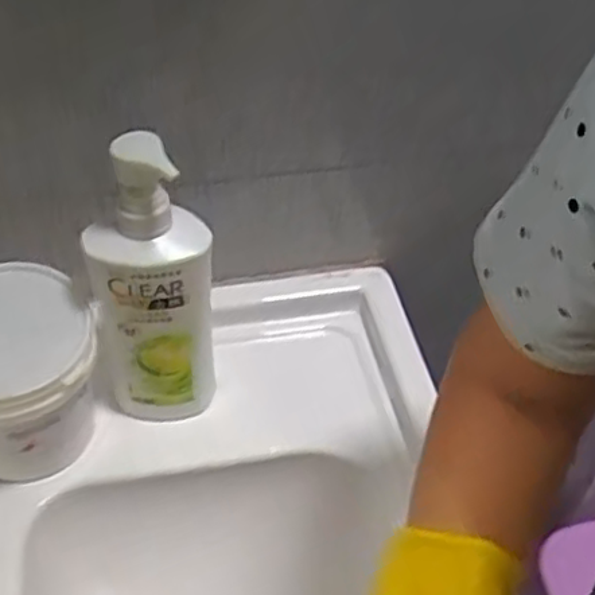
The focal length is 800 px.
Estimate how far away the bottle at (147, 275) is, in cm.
57.8
